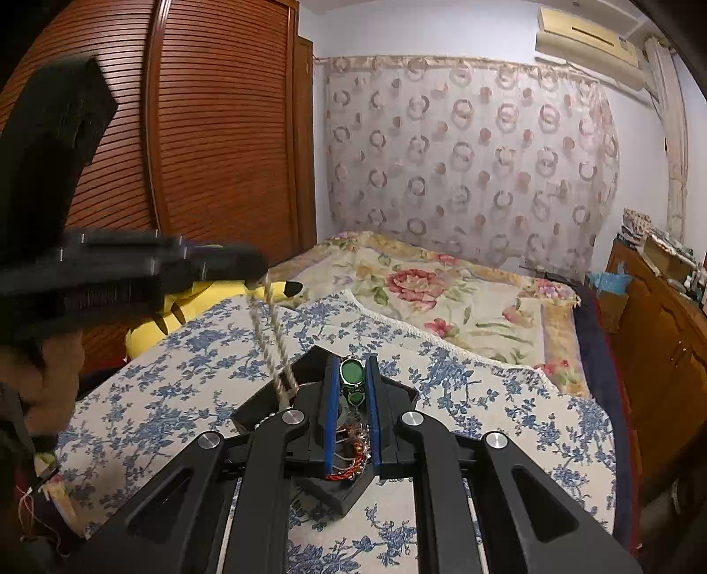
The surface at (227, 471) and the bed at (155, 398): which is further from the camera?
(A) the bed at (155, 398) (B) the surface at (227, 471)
A
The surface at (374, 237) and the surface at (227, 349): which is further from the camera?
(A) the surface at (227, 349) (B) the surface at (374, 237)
B
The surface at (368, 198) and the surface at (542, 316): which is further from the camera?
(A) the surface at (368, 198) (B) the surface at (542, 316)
A
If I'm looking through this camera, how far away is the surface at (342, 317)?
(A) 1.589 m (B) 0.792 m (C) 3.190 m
B
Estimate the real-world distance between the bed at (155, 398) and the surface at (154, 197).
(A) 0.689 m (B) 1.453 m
A
